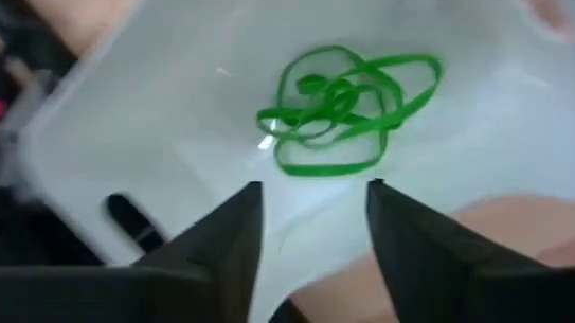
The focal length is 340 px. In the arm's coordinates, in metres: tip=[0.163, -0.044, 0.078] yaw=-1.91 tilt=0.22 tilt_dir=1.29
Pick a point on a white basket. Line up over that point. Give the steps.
White basket: at (144, 131)
Where the gripper would land: (337, 120)
Error right in the image: about -0.125 m
Error up in the image: about -0.020 m
Image right, in the arm's axes = (cos(yaw), sin(yaw)) = (cos(-1.91), sin(-1.91)) = (-0.333, -0.943)
Image up, in the arm's axes = (-sin(yaw), cos(yaw)) = (0.943, -0.333)
Move = error right * image right + error up * image up = -0.125 * (-0.333, -0.943) + (-0.020) * (0.943, -0.333) = (0.023, 0.125) m
Target = tip + move = (0.163, -0.044) + (0.023, 0.125) = (0.186, 0.081) m
Length of the move = sqrt(0.023^2 + 0.125^2) = 0.127 m
Lined up before moving (within 0.02 m)? 0.127 >= 0.02, so no
